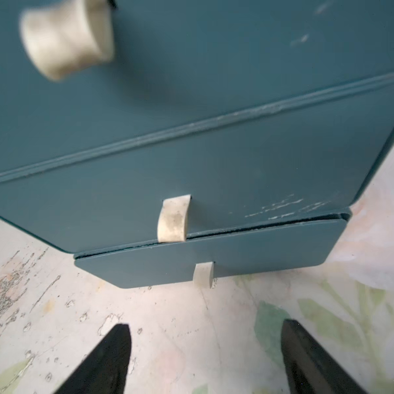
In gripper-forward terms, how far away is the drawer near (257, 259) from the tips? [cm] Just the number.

7.1

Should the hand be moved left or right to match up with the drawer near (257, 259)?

right

